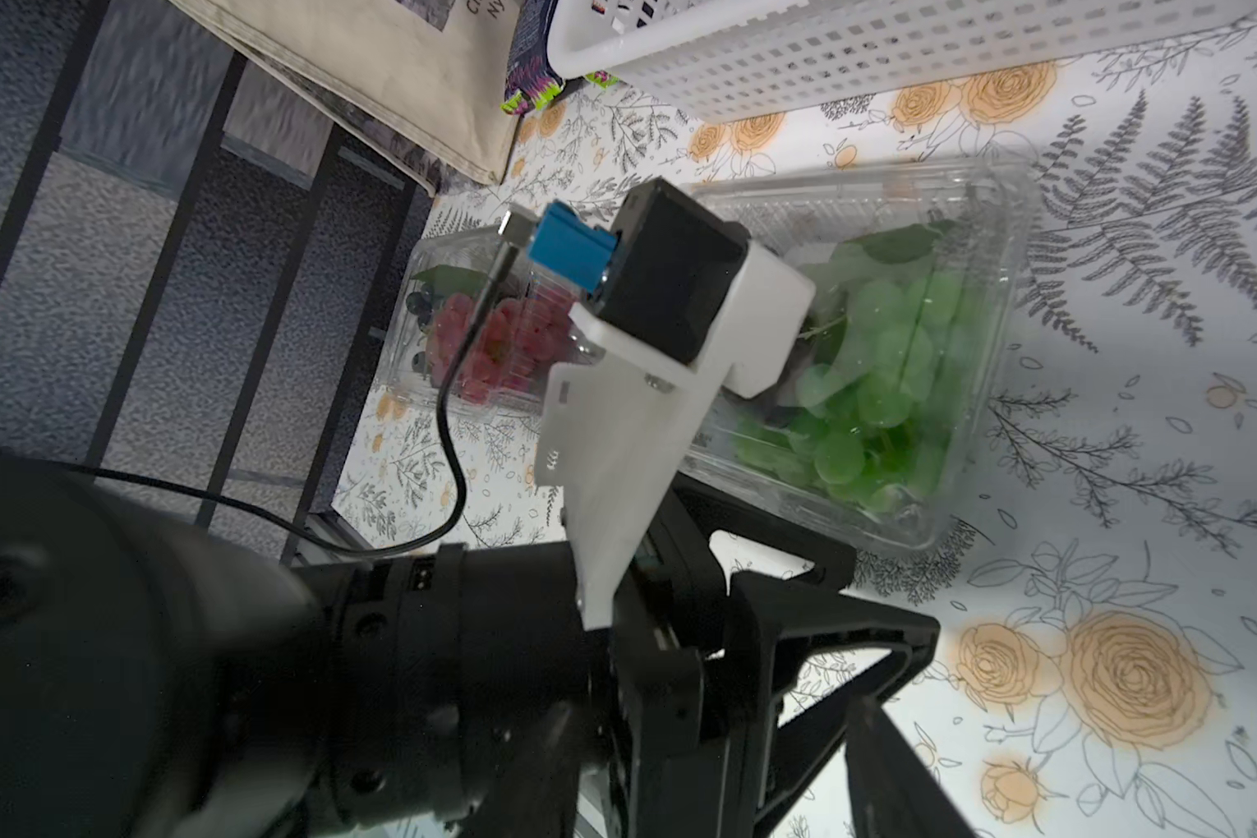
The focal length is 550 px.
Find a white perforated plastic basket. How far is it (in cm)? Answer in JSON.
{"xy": [909, 0], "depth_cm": 22.0}
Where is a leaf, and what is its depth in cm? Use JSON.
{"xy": [1194, 812], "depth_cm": 16.7}
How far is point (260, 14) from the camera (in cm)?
45.7
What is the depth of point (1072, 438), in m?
0.208
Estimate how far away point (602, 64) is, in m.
0.282
